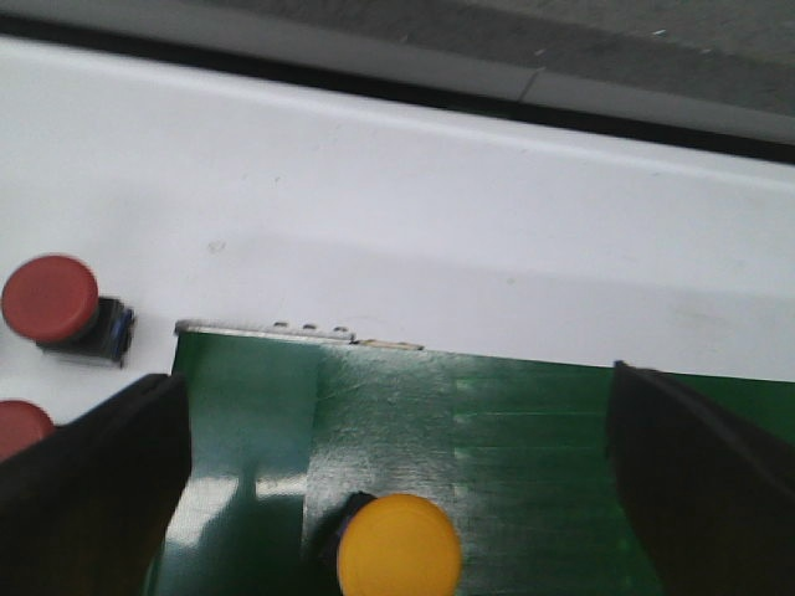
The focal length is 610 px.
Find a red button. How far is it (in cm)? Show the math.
Location: (51, 294)
Endpoints: (49, 256), (49, 342)
Span in pixels = 342 - 256 = 86 px
Real span: about 3.7 cm
Distance = focal length * real span / span in pixels = 610 * 3.7 / 86 = 26.2 cm
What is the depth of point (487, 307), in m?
0.370
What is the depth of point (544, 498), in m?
0.270
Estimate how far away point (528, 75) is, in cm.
38.5
